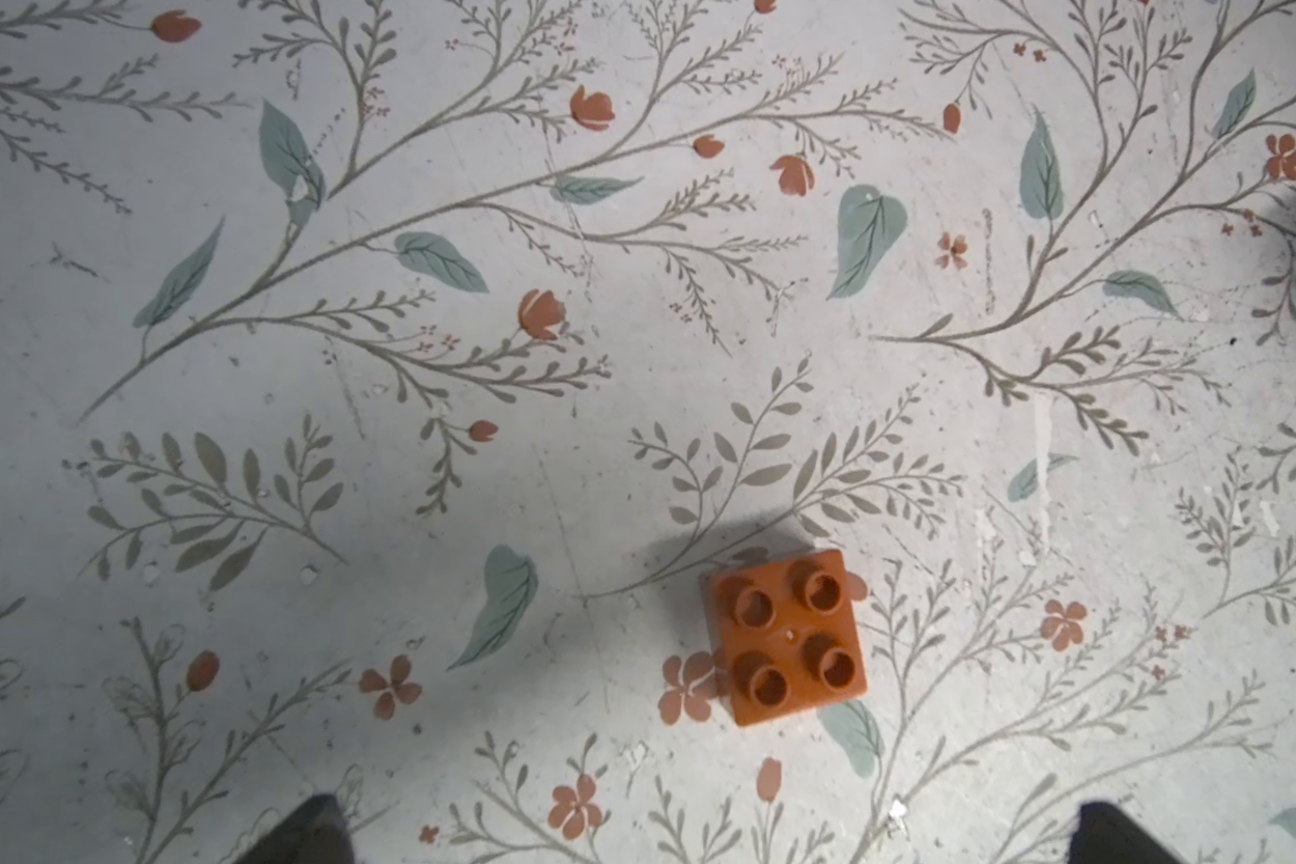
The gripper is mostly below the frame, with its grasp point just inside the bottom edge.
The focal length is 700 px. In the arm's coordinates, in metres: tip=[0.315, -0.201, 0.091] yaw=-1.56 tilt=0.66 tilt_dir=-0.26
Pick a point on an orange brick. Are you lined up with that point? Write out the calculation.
Orange brick: pixel (785, 636)
Where the gripper would land, going straight down: (668, 720)
Offset right in the image ≈ 0.024 m
Offset up in the image ≈ 0.020 m
Image right, in the arm's axes = (cos(yaw), sin(yaw)) = (cos(-1.56), sin(-1.56)) = (0.011, -1.000)
Image up, in the arm's axes = (-sin(yaw), cos(yaw)) = (1.000, 0.011)
Move = offset right × image right + offset up × image up = 0.024 × (0.011, -1.000) + 0.020 × (1.000, 0.011) = (0.020, -0.024) m
Goal = tip + move = (0.315, -0.201) + (0.020, -0.024) = (0.335, -0.225) m
Length of the move = √(0.020² + (-0.024)²) = 0.031 m
Lined up (within 0.02 m)? 0.031 ≥ 0.02, so no
